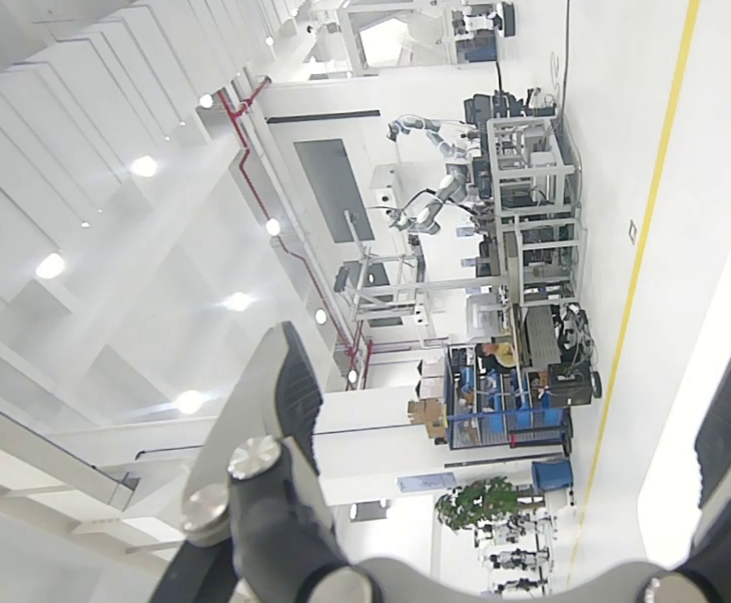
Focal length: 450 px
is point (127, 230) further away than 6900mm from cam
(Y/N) N
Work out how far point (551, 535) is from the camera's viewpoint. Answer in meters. 5.923
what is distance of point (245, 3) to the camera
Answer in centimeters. 463.9
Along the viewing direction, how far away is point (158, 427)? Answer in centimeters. 543.2
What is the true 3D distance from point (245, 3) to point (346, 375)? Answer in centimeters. 473.7
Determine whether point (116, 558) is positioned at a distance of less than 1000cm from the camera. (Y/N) Y
